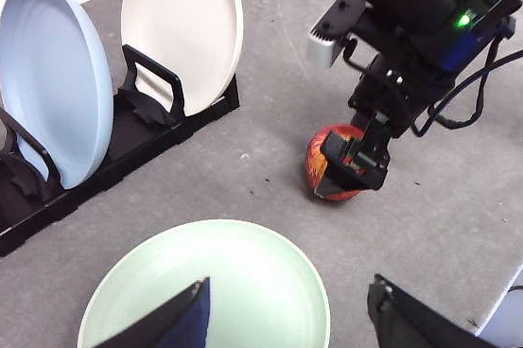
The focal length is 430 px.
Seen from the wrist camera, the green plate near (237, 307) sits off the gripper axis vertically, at 5.8 in down.
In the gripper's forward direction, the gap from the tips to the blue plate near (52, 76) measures 13.8 in.
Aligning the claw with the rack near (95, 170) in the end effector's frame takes 7.5 in left and 1.8 in down.
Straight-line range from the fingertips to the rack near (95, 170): 13.8 in.
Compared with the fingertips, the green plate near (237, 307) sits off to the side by 1.8 in left.
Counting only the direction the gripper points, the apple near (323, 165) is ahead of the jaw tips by 11.5 in.
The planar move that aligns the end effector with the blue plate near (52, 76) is 9.7 in left and 1.5 in up.
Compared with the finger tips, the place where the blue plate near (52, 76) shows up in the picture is higher.
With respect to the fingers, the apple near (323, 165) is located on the right.
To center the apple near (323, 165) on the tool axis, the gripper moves 1.3 in right and 1.6 in down.
